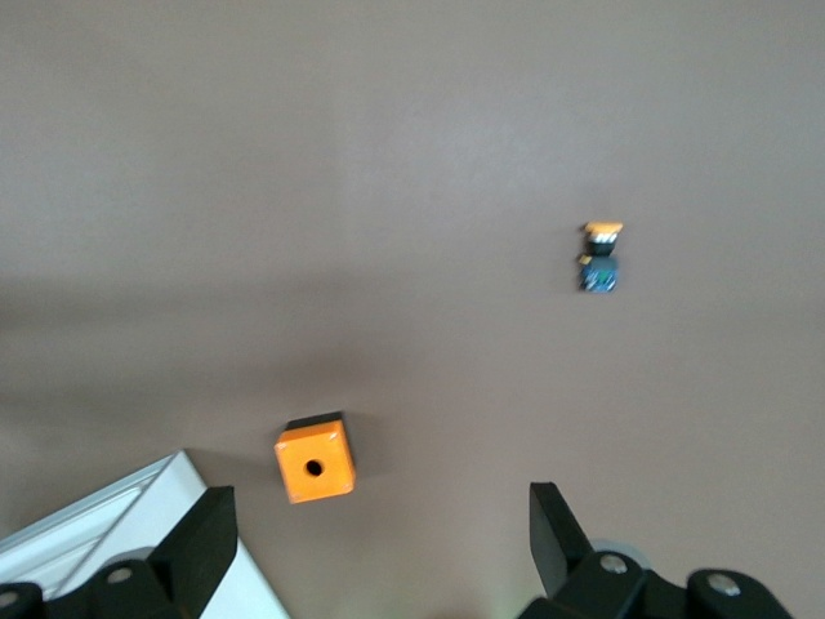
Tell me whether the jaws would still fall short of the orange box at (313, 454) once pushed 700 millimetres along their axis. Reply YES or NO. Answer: NO
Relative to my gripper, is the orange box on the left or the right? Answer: left
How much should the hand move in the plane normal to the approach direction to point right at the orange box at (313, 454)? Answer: left 101 millimetres, down 150 millimetres
